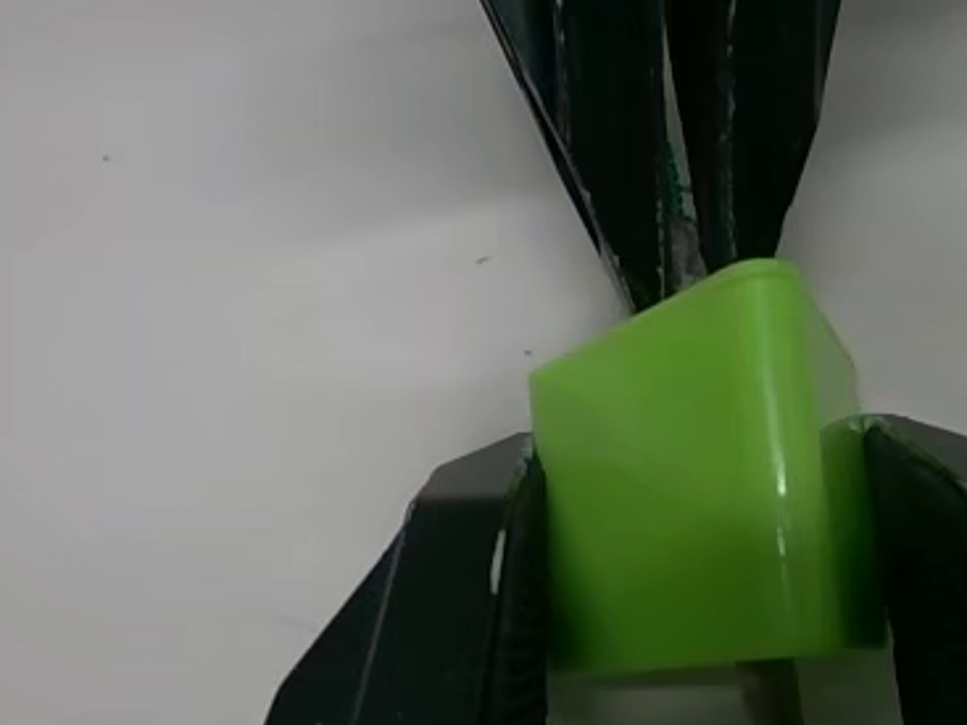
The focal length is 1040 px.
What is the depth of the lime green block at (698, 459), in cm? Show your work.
True size ≈ 2.9 cm
Edges: (680, 293), (720, 663)
Size in the image = sqrt((720 - 680)^2 + (663 - 293)^2) = 372 px
Depth = focal length * true size / size in the image = 1040 * 2.9 / 372 = 8.1 cm
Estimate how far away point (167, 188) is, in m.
0.108
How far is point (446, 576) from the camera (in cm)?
6.9
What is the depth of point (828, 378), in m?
0.085
